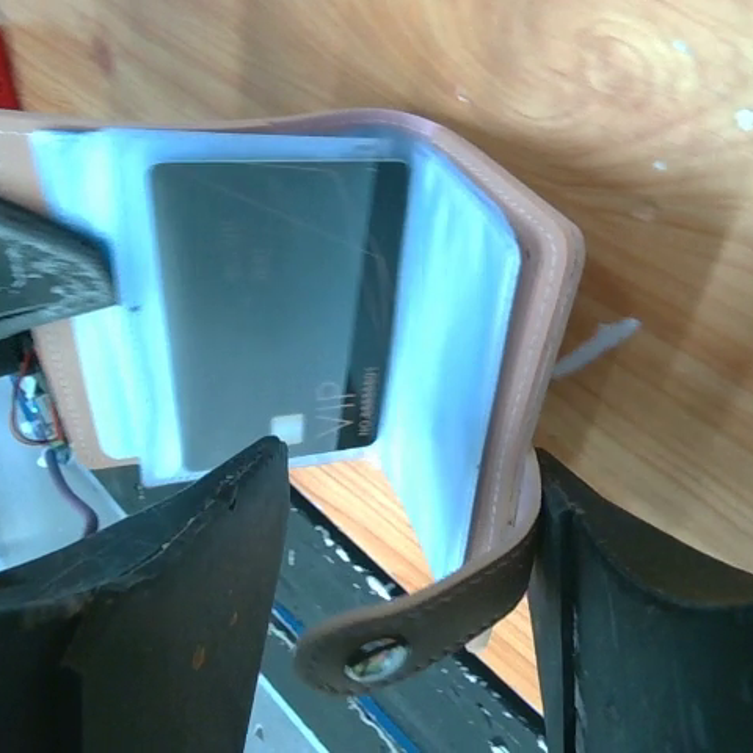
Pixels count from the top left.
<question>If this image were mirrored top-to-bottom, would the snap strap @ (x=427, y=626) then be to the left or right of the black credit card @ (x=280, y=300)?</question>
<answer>right</answer>
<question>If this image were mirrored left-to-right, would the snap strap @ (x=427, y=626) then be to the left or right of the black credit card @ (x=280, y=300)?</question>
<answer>left</answer>
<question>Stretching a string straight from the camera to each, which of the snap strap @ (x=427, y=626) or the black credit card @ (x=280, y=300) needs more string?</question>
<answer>the black credit card</answer>
